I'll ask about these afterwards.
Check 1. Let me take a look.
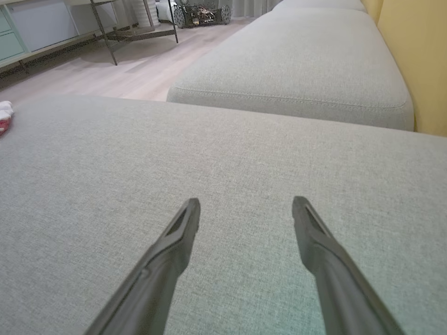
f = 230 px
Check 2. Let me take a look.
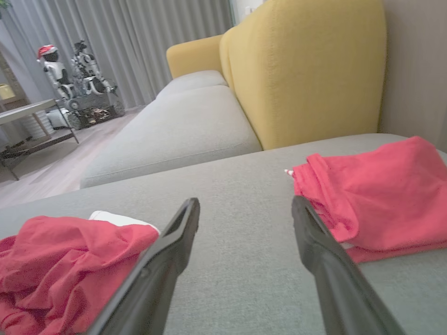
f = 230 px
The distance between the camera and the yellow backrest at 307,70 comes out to 52.7 centimetres.
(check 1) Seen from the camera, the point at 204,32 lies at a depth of 267.6 centimetres.
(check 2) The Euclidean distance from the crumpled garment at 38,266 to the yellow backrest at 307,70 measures 58.0 centimetres.
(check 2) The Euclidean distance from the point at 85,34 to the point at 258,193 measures 410.7 centimetres.
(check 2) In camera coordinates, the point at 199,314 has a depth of 20.7 centimetres.
